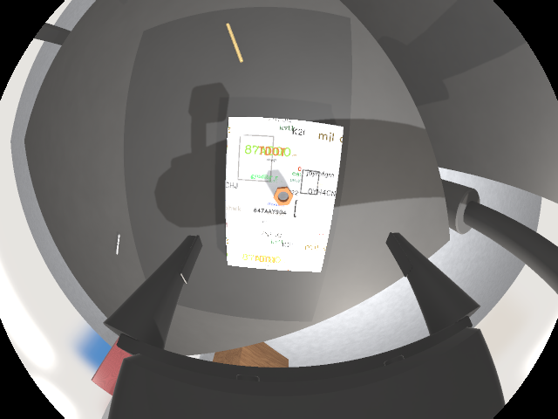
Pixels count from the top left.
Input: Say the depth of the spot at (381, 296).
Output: about 1.175m
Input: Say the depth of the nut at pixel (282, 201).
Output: about 0.214m
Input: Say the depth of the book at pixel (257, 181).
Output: about 0.212m
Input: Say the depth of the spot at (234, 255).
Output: about 0.243m
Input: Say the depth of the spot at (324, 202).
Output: about 0.219m
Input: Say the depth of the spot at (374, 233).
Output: about 0.248m
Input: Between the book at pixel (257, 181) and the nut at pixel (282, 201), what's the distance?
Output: about 0.037m
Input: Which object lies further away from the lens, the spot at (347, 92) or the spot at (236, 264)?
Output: the spot at (236, 264)
